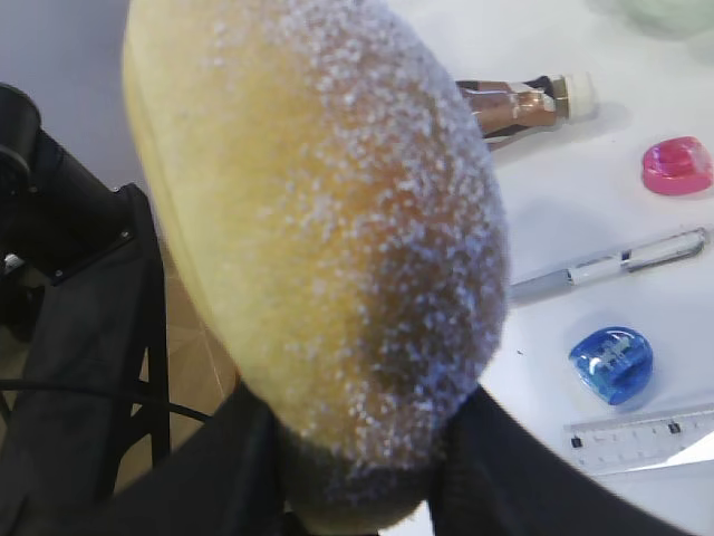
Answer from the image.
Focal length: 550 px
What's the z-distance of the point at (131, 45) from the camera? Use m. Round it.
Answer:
0.08 m
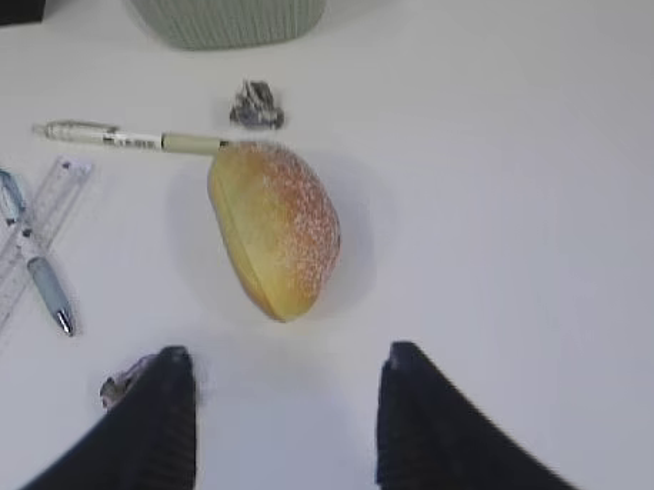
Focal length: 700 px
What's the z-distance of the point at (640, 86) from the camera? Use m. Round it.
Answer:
0.45 m
